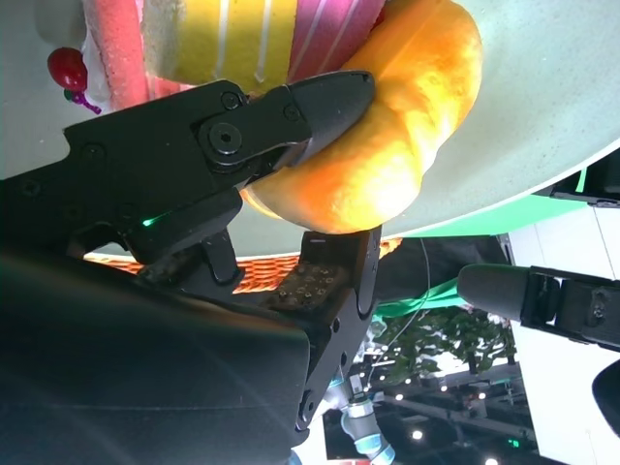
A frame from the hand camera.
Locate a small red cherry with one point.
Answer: column 66, row 68
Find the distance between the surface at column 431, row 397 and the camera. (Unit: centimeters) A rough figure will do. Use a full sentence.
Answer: Looking through the camera, the surface at column 431, row 397 is about 504 cm away.
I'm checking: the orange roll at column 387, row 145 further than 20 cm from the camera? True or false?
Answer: False.
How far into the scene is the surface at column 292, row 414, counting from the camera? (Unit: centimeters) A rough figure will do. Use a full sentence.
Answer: The estimated depth of the surface at column 292, row 414 from the camera is 8 cm.
